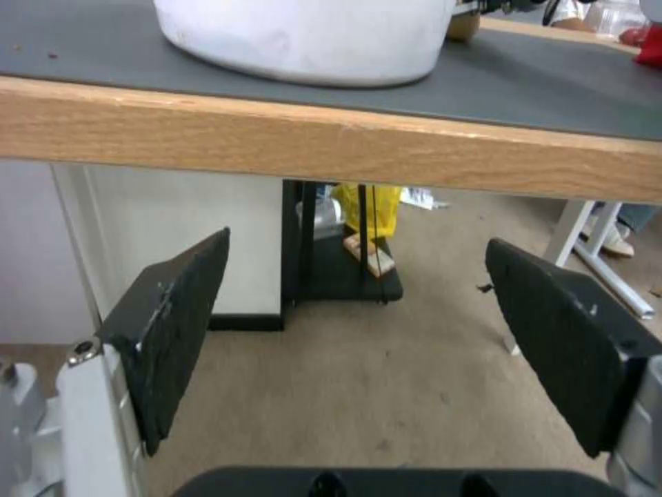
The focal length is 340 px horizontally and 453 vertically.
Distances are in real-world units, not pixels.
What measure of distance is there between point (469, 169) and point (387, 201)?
121.1cm

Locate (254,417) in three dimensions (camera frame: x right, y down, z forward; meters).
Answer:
(-0.209, 0.345, 0.922)

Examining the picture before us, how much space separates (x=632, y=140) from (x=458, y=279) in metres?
1.298

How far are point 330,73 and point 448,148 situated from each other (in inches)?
2.73

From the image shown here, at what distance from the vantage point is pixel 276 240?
1008 millimetres

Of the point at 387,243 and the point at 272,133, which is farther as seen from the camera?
the point at 387,243

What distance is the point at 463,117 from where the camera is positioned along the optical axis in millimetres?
181

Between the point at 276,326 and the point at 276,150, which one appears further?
the point at 276,326

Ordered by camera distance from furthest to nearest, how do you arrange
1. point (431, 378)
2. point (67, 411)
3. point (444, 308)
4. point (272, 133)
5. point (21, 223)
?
point (444, 308) → point (431, 378) → point (21, 223) → point (272, 133) → point (67, 411)

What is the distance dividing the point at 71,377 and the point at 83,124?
11.1cm

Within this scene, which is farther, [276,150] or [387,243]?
[387,243]

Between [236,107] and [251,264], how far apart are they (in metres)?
0.901

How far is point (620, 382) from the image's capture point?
75mm

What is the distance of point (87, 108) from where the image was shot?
143mm

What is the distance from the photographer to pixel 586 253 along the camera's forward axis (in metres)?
1.610

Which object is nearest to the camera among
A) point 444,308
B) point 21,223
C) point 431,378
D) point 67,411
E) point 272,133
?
point 67,411

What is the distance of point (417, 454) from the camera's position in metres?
0.894

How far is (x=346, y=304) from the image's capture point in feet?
4.090

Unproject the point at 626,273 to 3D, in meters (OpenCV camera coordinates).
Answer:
(1.447, 0.086, 1.628)

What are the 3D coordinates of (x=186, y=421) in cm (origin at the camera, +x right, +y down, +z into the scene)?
(-38.4, 34.3, 89.0)

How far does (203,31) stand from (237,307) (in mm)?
968

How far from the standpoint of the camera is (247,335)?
1.102 meters

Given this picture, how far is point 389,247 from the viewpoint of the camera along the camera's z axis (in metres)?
1.503
